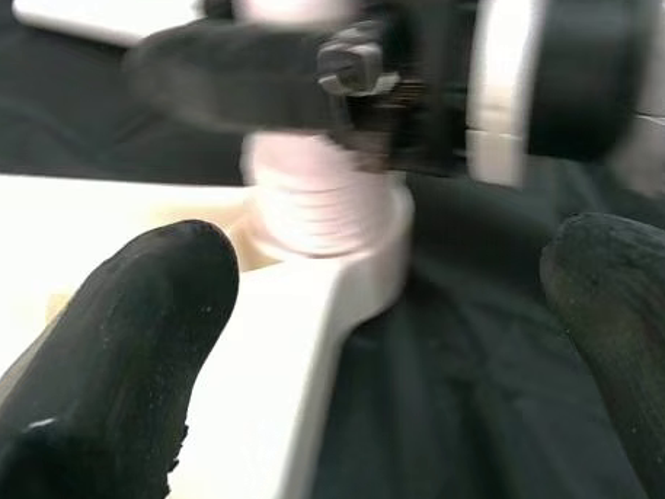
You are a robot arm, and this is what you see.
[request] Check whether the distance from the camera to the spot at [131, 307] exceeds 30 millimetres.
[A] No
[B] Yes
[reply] B
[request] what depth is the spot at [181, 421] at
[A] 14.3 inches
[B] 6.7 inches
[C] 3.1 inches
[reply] C
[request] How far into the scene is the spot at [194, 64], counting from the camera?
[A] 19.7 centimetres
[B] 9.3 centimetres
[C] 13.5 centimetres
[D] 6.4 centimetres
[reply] C
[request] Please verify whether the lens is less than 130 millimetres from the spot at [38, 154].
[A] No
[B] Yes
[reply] A
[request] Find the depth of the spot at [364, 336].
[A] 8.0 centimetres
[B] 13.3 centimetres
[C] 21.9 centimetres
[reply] C
